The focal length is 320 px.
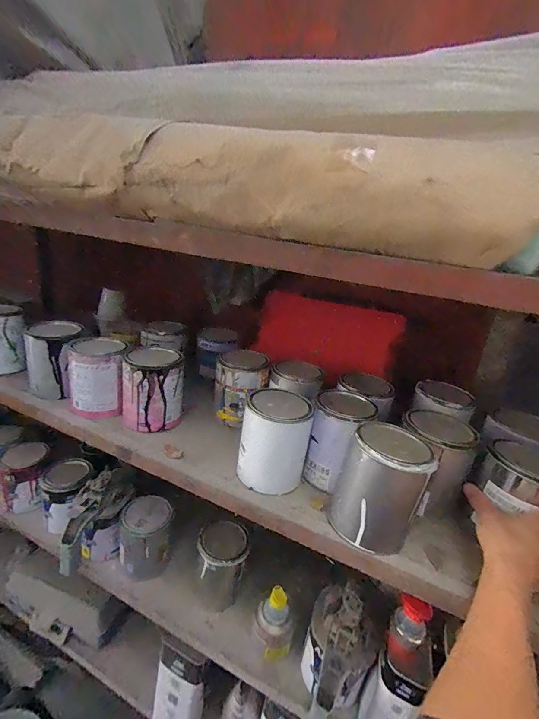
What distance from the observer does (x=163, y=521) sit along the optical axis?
72.0 cm

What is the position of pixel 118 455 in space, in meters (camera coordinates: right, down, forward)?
(-0.251, 0.159, 0.541)

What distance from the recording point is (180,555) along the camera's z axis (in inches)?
28.05

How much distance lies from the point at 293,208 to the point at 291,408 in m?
0.293

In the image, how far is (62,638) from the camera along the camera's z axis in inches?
33.03

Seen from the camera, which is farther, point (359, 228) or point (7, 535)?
point (7, 535)

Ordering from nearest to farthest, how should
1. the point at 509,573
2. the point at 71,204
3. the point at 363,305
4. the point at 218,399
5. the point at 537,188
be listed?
the point at 537,188 < the point at 509,573 < the point at 71,204 < the point at 218,399 < the point at 363,305

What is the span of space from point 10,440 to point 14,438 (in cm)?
1.2

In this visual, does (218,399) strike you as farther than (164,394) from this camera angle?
Yes

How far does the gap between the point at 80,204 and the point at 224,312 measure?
51.3cm

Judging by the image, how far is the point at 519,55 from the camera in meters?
0.321

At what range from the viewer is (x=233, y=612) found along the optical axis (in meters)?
0.656

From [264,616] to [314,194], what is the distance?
68.4cm

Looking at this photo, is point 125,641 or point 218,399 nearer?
point 218,399

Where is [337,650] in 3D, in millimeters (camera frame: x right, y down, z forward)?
(101, 428, 476)

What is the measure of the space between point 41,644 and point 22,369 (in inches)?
36.17

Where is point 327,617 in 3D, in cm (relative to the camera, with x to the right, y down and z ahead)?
(9.5, 42.3, 53.2)

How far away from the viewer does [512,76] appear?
0.323m

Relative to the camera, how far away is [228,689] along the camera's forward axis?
71.0 centimetres

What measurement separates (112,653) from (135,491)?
0.507 metres

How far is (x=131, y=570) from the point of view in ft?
2.289

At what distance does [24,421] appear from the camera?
0.904 m

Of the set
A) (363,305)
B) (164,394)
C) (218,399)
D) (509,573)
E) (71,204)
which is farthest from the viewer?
(363,305)
